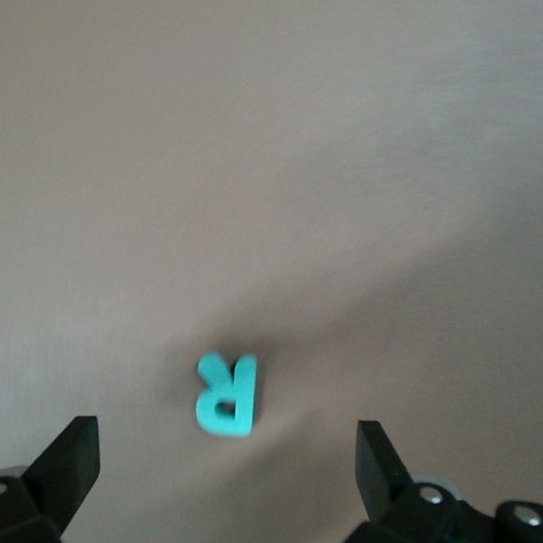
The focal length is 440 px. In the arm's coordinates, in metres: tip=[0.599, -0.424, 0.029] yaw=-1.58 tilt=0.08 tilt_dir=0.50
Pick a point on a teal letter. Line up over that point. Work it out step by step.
Teal letter: at (225, 404)
Where the gripper would land: (235, 415)
Offset right in the image ≈ -0.005 m
Offset up in the image ≈ 0.003 m
Image right, in the arm's axes = (cos(yaw), sin(yaw)) = (cos(-1.58), sin(-1.58)) = (-0.009, -1.000)
Image up, in the arm's axes = (-sin(yaw), cos(yaw)) = (1.000, -0.009)
Move = offset right × image right + offset up × image up = -0.005 × (-0.009, -1.000) + 0.003 × (1.000, -0.009) = (0.003, 0.005) m
New position = tip + move = (0.599, -0.424) + (0.003, 0.005) = (0.602, -0.419) m
Distance to move = √(0.003² + 0.005²) = 0.006 m
Already lined up (within 0.02 m)? 0.006 < 0.02, so yes
